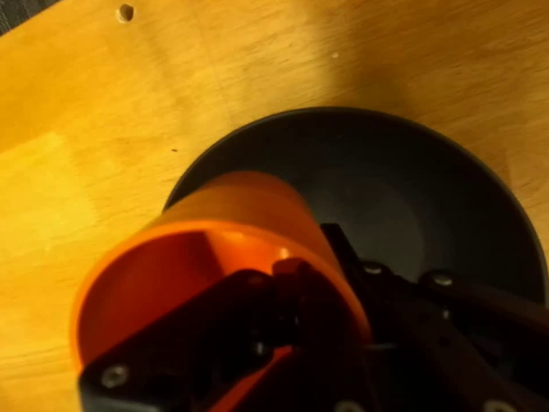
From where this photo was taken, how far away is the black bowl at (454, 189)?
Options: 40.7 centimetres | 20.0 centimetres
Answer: 20.0 centimetres
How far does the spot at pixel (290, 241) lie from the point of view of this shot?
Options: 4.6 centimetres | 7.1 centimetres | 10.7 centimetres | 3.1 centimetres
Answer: 10.7 centimetres
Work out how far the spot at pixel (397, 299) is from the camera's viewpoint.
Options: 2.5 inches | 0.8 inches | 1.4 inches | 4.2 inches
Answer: 4.2 inches
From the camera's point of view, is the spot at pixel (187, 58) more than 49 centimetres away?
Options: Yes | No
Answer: No
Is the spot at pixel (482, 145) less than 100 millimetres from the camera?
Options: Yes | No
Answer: No
